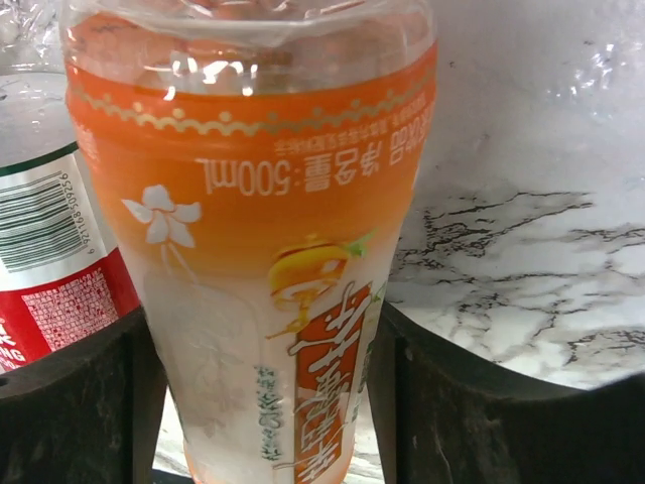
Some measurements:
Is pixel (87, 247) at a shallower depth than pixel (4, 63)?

Yes

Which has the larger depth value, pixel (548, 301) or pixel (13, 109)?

Pixel (548, 301)

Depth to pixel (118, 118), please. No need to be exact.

6 cm

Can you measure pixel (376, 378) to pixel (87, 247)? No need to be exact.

9 cm

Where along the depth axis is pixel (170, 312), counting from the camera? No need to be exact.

9 cm

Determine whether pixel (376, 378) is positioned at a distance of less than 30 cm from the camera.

Yes

